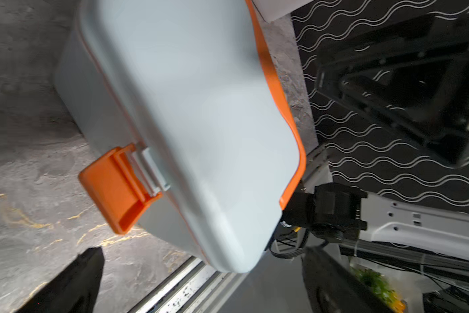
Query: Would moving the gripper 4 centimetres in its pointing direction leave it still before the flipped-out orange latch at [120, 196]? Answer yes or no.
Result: yes
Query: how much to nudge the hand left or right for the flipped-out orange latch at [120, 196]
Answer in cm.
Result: 5.6 centimetres left
